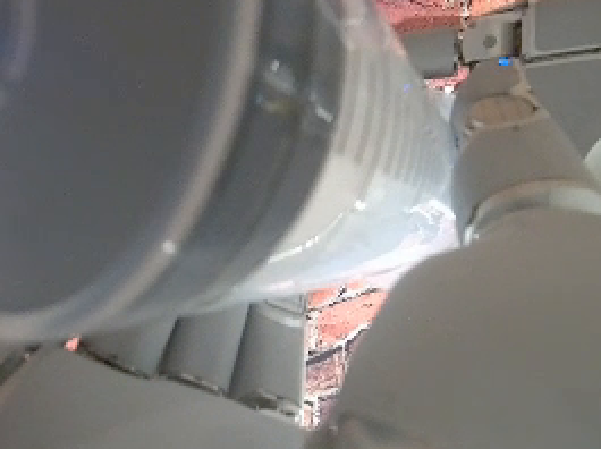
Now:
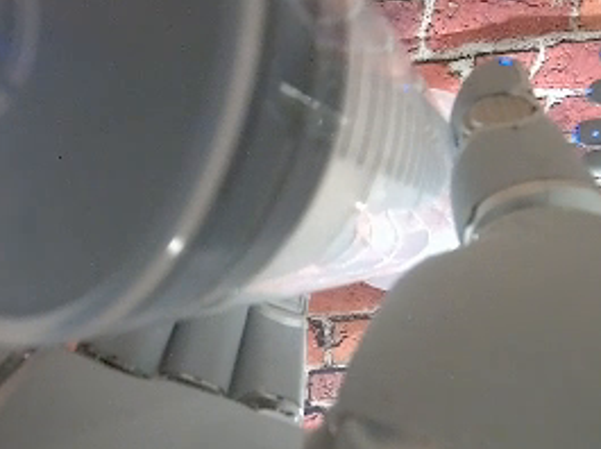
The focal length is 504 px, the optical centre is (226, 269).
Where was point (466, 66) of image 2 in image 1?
hidden
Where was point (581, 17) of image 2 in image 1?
[471, 17]
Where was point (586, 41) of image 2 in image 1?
hidden
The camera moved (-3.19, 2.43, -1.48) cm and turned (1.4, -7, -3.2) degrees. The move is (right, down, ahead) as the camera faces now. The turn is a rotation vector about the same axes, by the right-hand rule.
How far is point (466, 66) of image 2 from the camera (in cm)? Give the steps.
In image 1: hidden, so can't triangulate
Depth ≈ 60.7 cm
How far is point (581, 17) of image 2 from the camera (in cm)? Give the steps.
In image 1: (471, 17)
Lens distortion: small, but non-square pixels can throw off triangulation
Depth ≈ 61.9 cm
